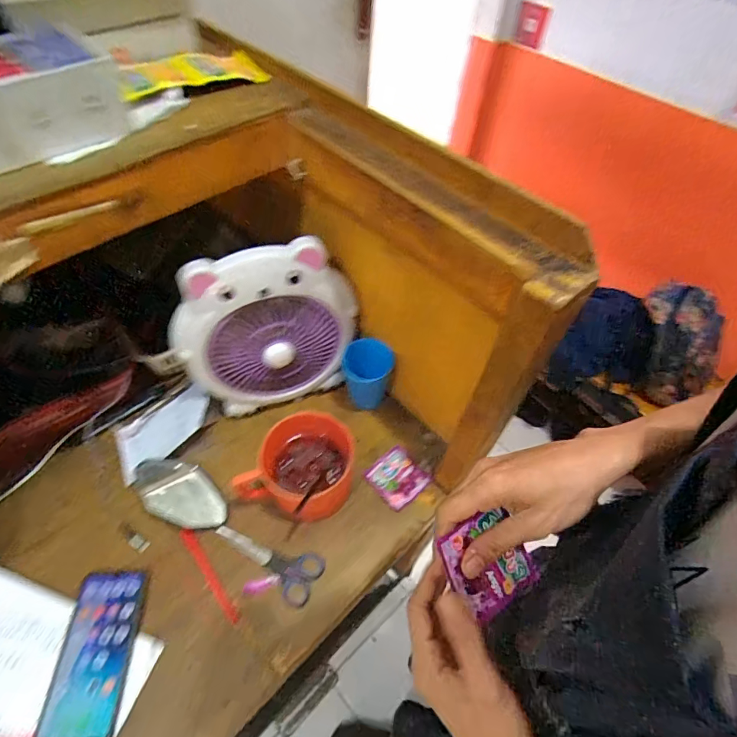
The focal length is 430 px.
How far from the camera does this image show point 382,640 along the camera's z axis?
3.819 feet

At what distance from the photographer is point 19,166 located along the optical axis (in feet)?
1.212

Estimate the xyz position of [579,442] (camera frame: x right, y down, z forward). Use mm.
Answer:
(168, 59, 345)

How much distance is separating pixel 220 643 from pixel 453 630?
0.366 meters

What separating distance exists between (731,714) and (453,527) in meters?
0.175

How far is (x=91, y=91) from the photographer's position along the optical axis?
380 millimetres

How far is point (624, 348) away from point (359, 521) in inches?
34.86

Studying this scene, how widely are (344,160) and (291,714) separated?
124.7 cm

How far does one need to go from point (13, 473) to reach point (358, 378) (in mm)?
498

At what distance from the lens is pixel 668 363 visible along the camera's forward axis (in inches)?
43.26

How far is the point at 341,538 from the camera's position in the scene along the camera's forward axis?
595 mm

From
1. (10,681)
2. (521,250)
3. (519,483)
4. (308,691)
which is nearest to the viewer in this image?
(519,483)

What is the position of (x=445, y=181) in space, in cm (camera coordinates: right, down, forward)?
(7.0, -16.9, 39.1)

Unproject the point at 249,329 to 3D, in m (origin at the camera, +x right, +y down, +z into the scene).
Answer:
(-0.155, -0.051, 0.565)

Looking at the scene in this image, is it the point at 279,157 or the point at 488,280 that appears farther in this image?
the point at 279,157

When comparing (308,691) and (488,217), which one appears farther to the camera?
(308,691)

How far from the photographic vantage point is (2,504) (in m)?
0.576

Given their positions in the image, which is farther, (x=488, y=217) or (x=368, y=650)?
(x=368, y=650)

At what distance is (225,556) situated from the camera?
563 mm

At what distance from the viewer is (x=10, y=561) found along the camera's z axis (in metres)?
0.540

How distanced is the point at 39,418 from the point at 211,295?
1.140 ft

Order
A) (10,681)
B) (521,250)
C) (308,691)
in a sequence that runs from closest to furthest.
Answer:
(521,250), (10,681), (308,691)

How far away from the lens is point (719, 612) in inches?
7.87
